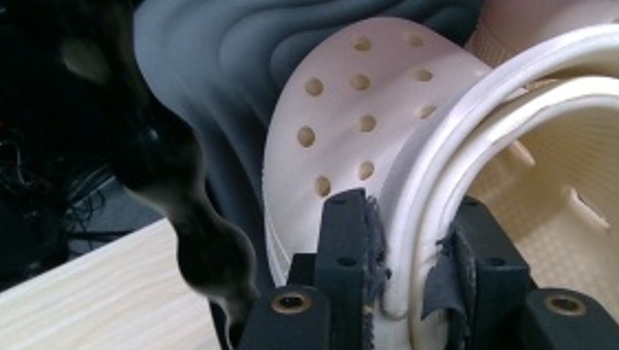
the surface at (x=567, y=5) depth (from camera)	0.167m
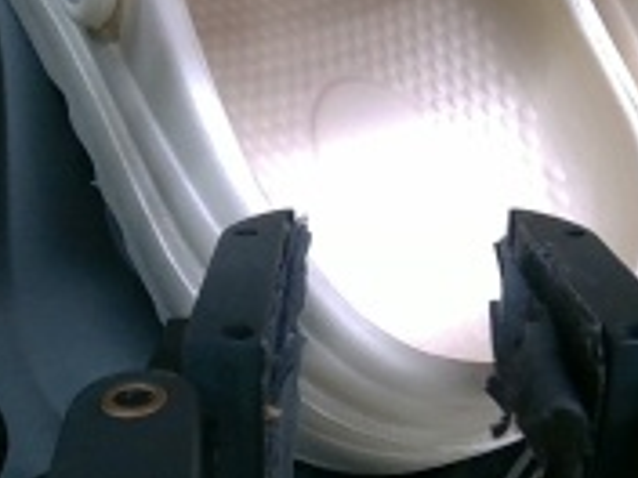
the surface at (x=469, y=476) depth (from camera)	0.146m
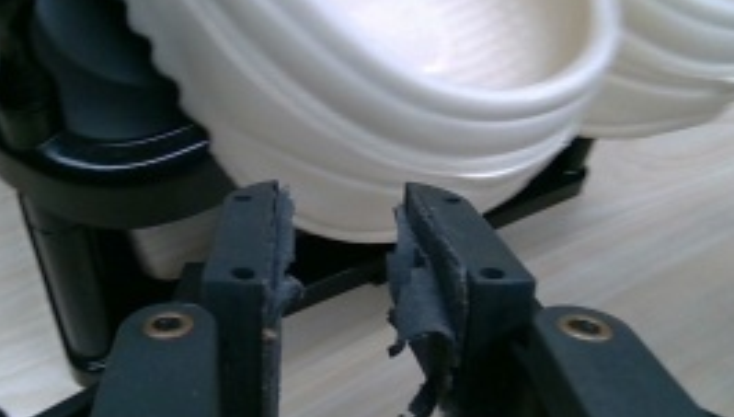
the surface at (x=616, y=354) depth (from camera)	0.070m
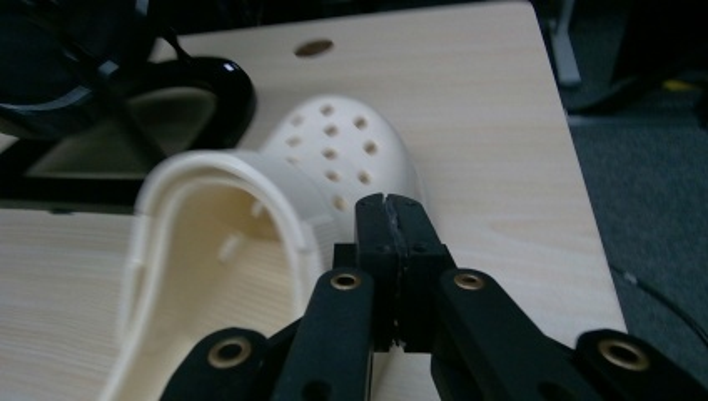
the surface at (x=458, y=111) depth (from camera)	0.304m
